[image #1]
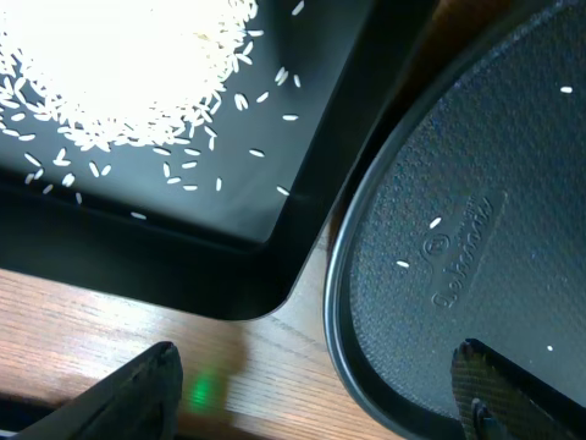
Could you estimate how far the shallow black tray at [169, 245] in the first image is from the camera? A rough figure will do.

0.20 meters

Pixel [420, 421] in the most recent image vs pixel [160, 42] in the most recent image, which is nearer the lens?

Pixel [160, 42] in the most recent image

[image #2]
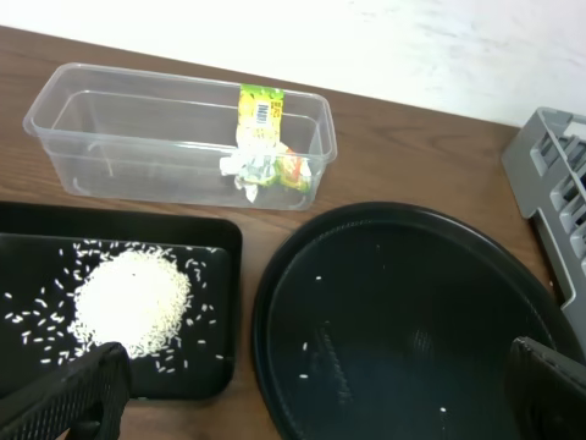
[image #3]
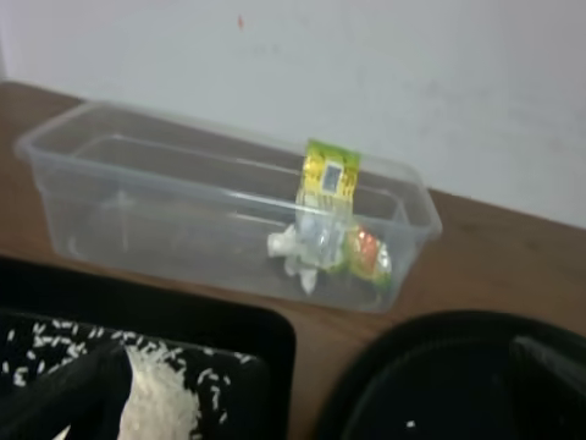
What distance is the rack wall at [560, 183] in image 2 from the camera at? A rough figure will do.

0.50 meters

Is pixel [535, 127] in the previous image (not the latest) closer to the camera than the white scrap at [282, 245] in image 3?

Nope

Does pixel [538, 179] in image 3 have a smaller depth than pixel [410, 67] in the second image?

Yep

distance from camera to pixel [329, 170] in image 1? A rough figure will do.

0.17 meters

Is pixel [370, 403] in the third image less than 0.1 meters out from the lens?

Nope

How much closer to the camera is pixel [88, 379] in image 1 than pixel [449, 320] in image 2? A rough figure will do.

0.17 meters

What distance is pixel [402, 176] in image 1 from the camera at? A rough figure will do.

0.19 meters

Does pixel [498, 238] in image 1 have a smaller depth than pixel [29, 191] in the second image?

Yep

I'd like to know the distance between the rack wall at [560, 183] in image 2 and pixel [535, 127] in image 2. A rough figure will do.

0.12 meters

